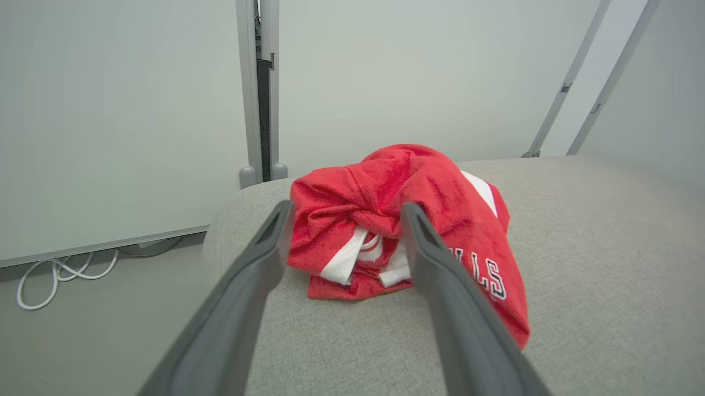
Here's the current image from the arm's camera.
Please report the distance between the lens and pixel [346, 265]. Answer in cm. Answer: 21.5 centimeters
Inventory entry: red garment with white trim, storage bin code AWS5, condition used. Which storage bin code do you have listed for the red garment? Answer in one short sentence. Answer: The storage bin code for the red garment is AWS5.
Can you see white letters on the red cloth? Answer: Yes, there are white letters on the red cloth.
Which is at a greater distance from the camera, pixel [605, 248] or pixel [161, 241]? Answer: Pixel [161, 241]
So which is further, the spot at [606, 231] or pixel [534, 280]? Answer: The spot at [606, 231]
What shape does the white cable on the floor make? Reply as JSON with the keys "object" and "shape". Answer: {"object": "white cable", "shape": "looped"}
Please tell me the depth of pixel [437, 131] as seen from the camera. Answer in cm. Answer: 84.1 centimeters
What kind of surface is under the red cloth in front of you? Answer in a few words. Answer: A plain greyish-beige surface
